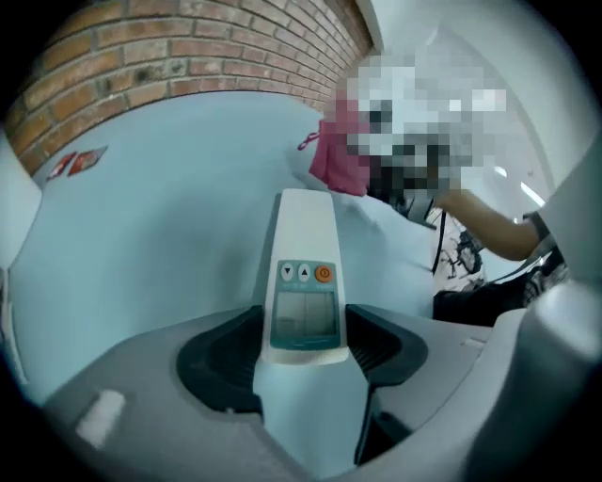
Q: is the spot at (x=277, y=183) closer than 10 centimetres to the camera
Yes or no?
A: No.
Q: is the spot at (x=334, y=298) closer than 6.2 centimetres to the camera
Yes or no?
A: No.
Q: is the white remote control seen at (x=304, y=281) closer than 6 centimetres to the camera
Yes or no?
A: No.
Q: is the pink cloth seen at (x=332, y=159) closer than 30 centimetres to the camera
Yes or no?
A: Yes.
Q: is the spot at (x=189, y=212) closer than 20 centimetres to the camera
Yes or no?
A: Yes.
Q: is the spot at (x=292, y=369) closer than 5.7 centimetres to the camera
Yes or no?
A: No.
